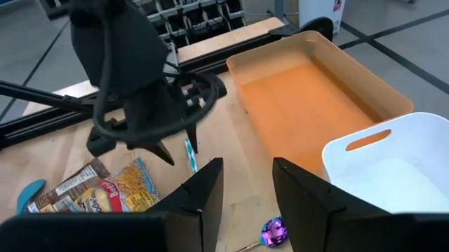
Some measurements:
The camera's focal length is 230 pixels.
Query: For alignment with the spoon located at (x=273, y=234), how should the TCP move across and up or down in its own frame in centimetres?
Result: right: 4.5; down: 15.2
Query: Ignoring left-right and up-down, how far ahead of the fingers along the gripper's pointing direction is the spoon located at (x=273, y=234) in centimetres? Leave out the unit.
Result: 10.5
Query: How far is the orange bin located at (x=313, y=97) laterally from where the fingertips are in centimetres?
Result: right: 14.9
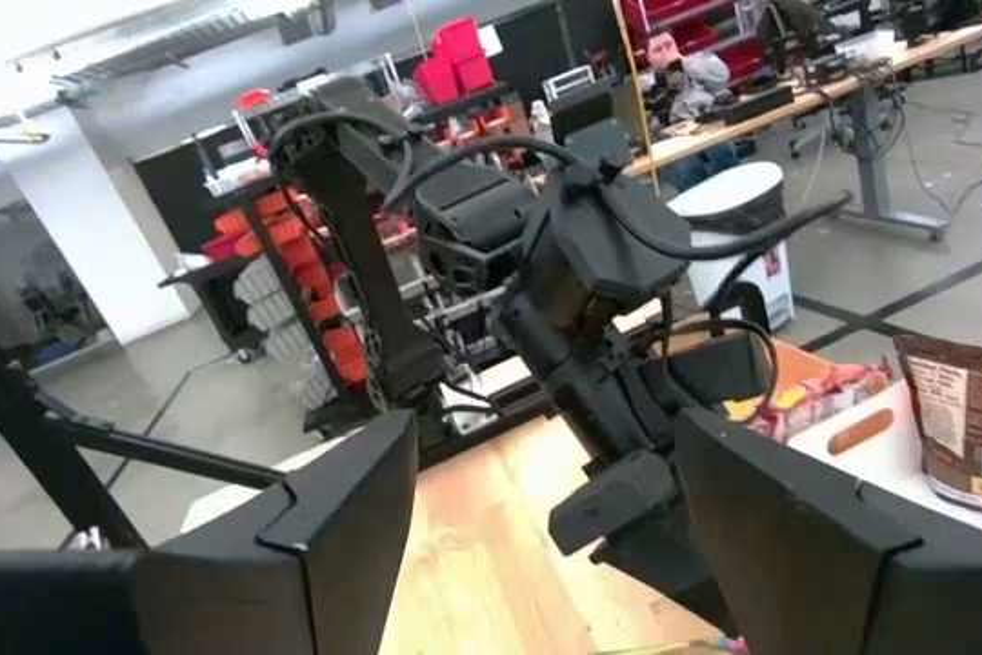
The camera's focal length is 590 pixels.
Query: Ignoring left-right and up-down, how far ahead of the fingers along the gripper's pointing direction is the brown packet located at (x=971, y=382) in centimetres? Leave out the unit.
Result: 22.8
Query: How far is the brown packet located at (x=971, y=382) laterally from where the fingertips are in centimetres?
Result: right: 28.7
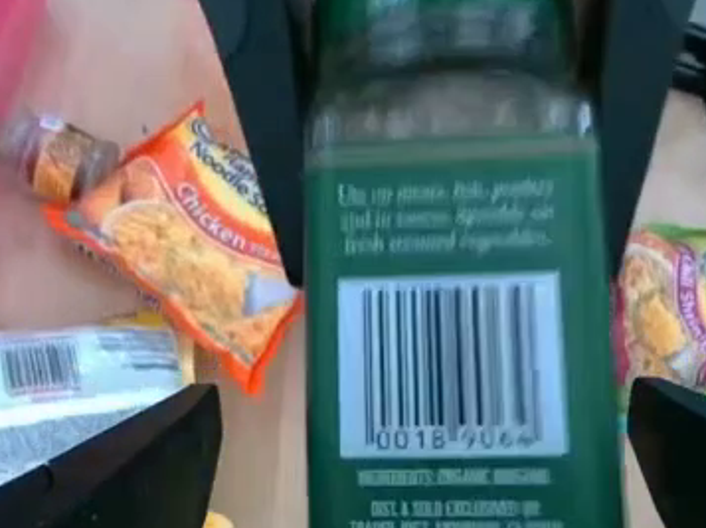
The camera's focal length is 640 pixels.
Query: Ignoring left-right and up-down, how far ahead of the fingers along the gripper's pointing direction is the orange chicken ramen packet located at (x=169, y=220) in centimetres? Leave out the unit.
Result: 22.4
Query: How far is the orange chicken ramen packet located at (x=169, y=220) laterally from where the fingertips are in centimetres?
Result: left: 10.9
